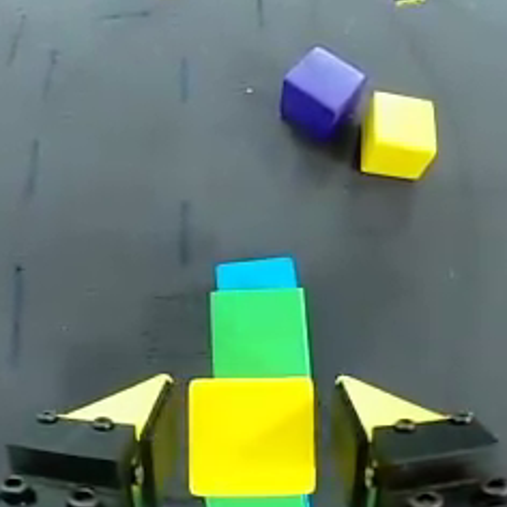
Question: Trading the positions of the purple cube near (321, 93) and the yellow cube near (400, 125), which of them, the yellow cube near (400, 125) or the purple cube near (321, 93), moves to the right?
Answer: the purple cube

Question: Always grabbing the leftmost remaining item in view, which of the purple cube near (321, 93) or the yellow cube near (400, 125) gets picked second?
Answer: the yellow cube

